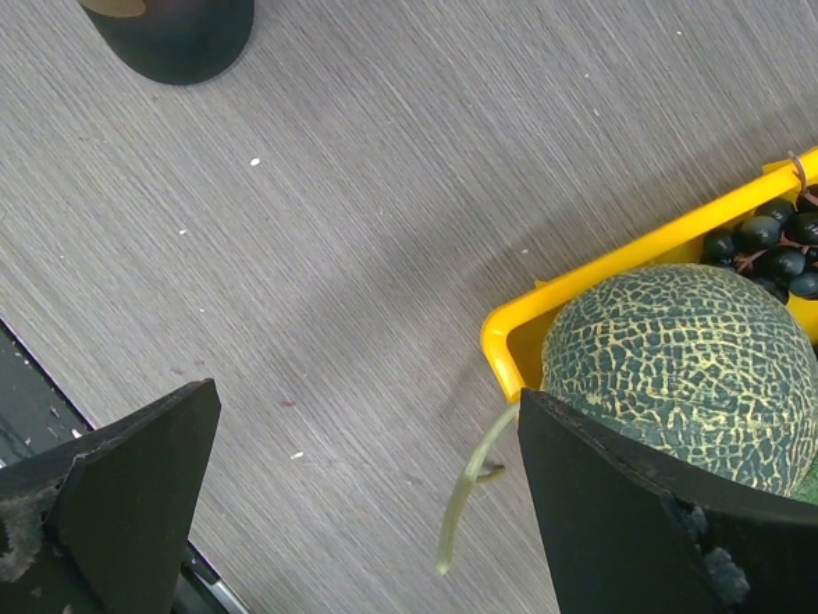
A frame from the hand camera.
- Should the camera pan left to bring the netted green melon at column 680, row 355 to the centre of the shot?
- no
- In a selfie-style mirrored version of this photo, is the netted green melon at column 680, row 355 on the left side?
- yes
